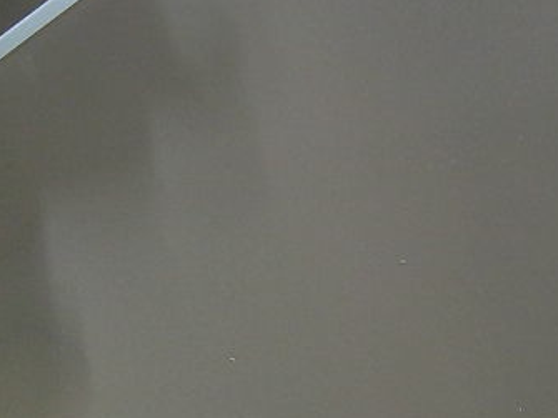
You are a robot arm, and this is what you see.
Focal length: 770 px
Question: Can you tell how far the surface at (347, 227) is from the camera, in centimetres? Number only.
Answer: 40.1

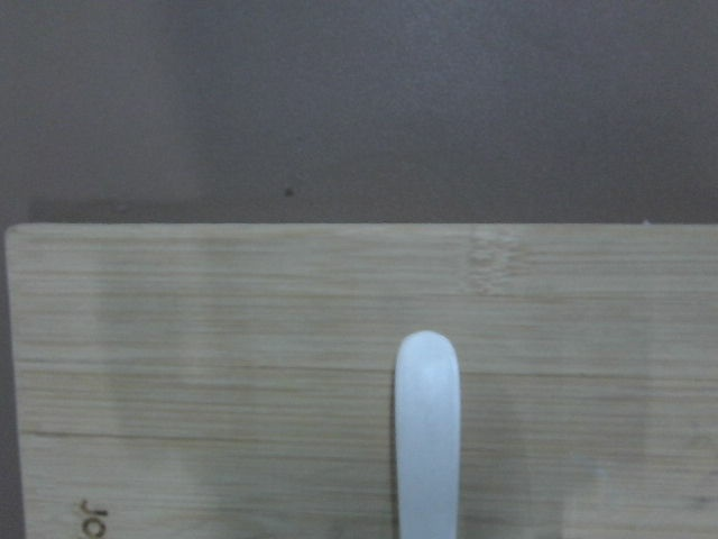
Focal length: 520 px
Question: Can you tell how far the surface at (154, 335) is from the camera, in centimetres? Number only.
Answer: 15.3

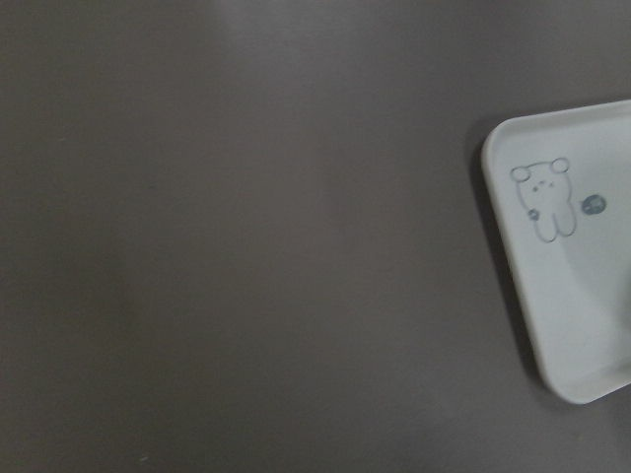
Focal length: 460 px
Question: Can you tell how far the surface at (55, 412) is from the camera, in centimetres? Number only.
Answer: 24.2

